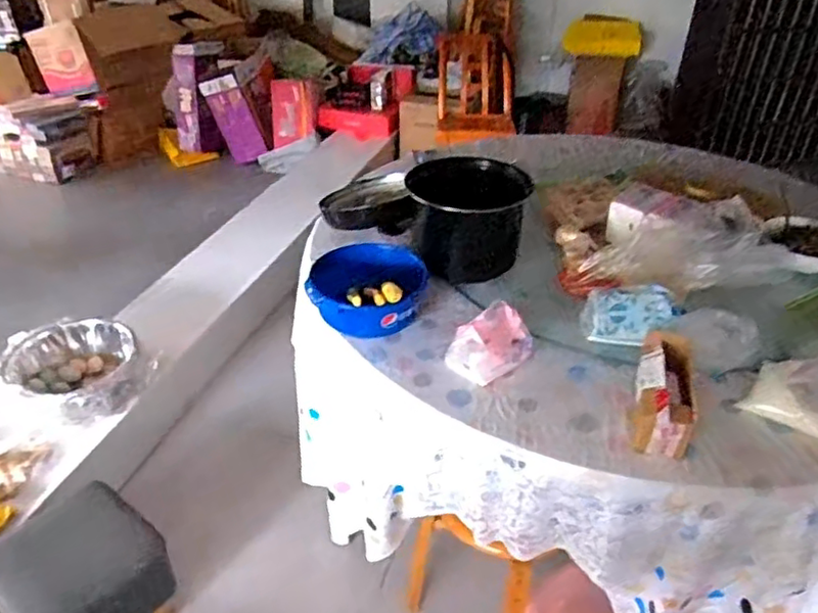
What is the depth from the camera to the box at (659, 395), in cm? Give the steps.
Edges: (677, 334), (658, 456)
True size parallel to the image plane ≈ 17.9 cm
Apparent size = √((677 - 658)² + (456 - 334)²) = 123 px
Focal length ≈ 650 px
Distance from the camera = focal length · true size / apparent size = 650 · 17.9 / 123 = 94.6 cm
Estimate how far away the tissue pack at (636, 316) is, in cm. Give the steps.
Edges: (580, 321), (680, 312)
True size parallel to the image plane ≈ 16.5 cm
Apparent size = √((680 - 580)² + (321 - 312)²) = 100 px
Distance from the camera = focal length · true size / apparent size = 650 · 16.5 / 100 = 107.2 cm
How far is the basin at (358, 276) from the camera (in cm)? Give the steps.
Edges: (304, 287), (426, 287)
True size parallel to the image plane ≈ 21.5 cm
Apparent size = 426 - 304 = 122 px
Distance from the camera = focal length · true size / apparent size = 650 · 21.5 / 122 = 114.5 cm
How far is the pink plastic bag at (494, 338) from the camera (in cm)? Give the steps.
Edges: (448, 367), (521, 318)
True size parallel to the image plane ≈ 14.2 cm
Apparent size = √((521 - 448)² + (367 - 318)²) = 88 px
Distance from the camera = focal length · true size / apparent size = 650 · 14.2 / 88 = 104.9 cm
